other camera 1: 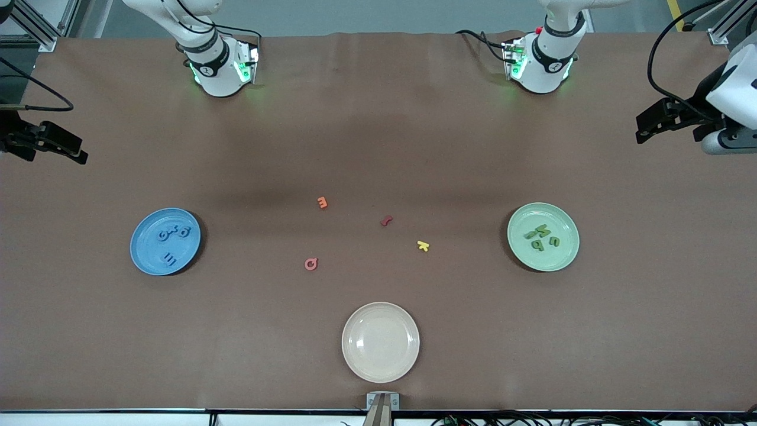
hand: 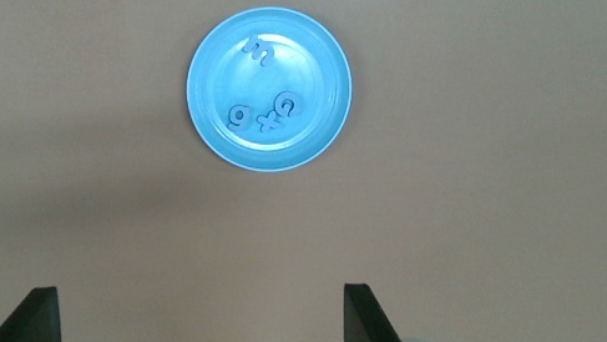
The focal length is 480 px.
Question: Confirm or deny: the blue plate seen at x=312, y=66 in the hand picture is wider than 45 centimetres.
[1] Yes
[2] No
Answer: [2]

